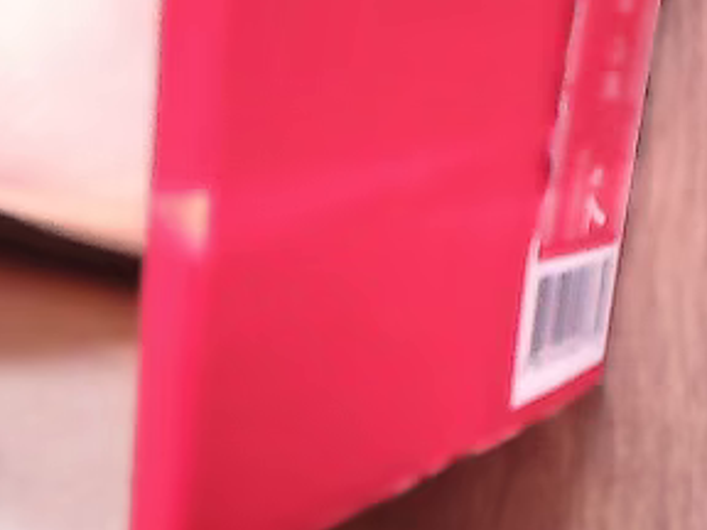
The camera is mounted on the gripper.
Give the depth of the spot at 359,273 relative to the camera. -> approx. 4 inches
Compute the depth of the spot at 558,84 in camera coordinates. -> approx. 5 inches
depth check: the spot at 317,379 vs the spot at 516,195, which is farther -> the spot at 516,195
The spot at 484,67 nearer to the lens than the spot at 281,249? Write 1 for yes and 0 for no. -> 0
